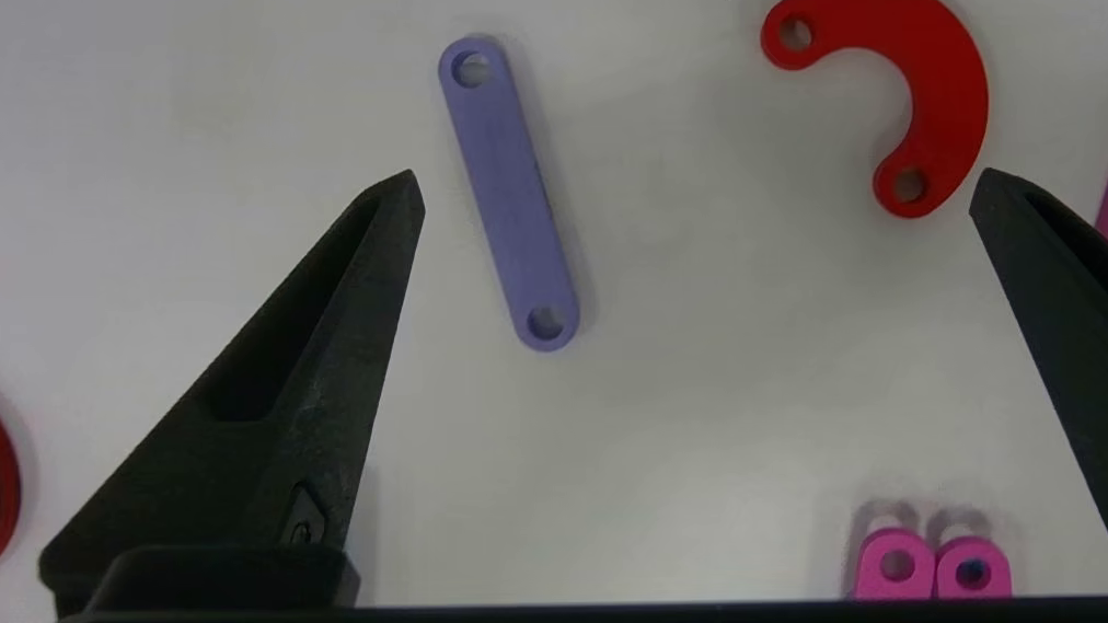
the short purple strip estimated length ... 0.088 m
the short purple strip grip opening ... 0.020 m
